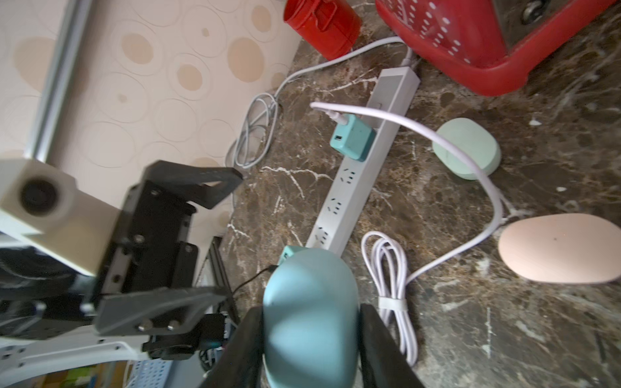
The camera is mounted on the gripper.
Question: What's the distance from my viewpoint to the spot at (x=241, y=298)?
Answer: 50.7 cm

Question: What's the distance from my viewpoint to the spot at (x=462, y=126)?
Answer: 20.8 cm

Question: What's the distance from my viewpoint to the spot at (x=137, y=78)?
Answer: 52.7 cm

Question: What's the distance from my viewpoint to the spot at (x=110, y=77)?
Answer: 50.3 cm

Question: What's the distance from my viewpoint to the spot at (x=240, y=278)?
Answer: 53.6 cm

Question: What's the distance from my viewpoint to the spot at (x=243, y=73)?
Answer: 63.4 cm

